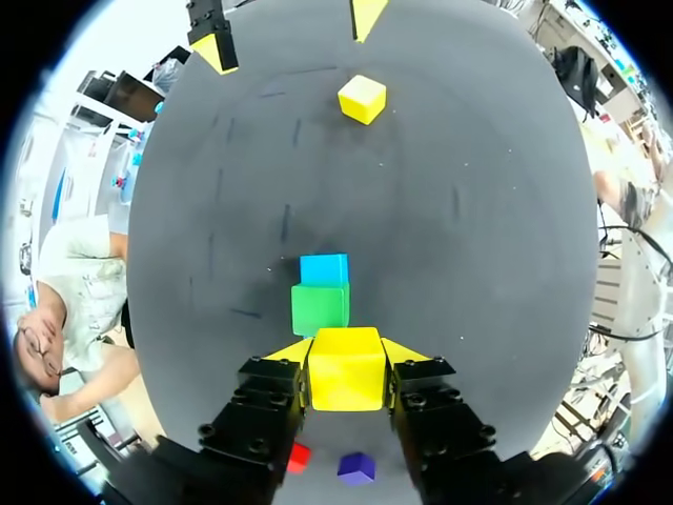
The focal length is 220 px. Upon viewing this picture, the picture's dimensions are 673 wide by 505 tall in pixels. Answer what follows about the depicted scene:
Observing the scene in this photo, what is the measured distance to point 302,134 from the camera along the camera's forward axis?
184 mm

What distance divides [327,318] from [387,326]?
0.240 feet

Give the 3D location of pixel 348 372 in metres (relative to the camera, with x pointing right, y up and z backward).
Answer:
(0.001, -0.046, -0.080)

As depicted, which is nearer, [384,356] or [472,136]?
[384,356]

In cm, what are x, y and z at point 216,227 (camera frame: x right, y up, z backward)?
(-13.2, 3.0, -19.6)

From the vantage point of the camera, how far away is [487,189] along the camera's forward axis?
163mm

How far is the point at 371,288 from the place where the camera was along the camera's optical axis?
17.6cm

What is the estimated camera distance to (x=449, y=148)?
0.17m

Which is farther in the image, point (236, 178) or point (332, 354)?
point (236, 178)

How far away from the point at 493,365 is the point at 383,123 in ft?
0.83

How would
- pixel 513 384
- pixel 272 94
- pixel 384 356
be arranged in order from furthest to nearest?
pixel 272 94
pixel 513 384
pixel 384 356

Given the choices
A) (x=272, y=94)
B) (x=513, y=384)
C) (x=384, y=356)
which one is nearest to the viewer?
(x=384, y=356)

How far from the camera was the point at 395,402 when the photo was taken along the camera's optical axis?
6.6 cm

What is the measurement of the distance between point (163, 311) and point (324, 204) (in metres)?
0.25

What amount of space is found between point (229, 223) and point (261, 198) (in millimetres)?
42

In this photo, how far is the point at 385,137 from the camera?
175mm

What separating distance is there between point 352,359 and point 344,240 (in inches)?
4.42

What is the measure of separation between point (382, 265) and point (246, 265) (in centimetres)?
12.2

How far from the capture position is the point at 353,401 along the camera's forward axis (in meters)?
0.08

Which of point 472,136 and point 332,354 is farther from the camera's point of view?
point 472,136

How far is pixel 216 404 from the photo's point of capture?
201 mm

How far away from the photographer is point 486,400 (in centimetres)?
16.0

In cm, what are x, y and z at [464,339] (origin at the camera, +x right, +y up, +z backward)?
(10.3, -7.2, -16.6)
